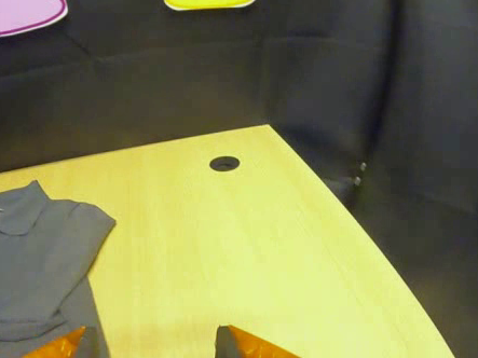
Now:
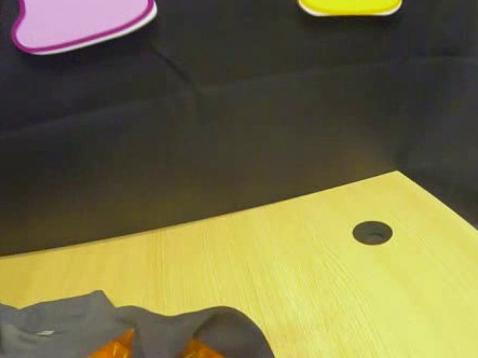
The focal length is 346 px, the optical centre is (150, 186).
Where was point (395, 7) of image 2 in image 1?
[249, 0]
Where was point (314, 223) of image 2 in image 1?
[186, 157]
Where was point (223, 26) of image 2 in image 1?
[114, 18]
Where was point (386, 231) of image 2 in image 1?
[235, 163]
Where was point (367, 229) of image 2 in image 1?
[221, 161]
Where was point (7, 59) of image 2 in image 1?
out of view
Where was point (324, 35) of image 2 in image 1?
[192, 21]
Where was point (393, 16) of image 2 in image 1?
[249, 7]
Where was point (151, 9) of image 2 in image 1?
[64, 10]
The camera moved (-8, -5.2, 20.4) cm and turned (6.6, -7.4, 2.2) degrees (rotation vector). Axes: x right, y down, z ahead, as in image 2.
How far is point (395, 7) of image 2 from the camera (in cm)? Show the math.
Match in image 1: (249, 0)
Lens distortion: too large to triangulate
Depth by eye ≈ 29.8 cm
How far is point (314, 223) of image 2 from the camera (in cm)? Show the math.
Match in image 1: (186, 157)
Lens distortion: too large to triangulate
Depth by eye ≈ 43.9 cm
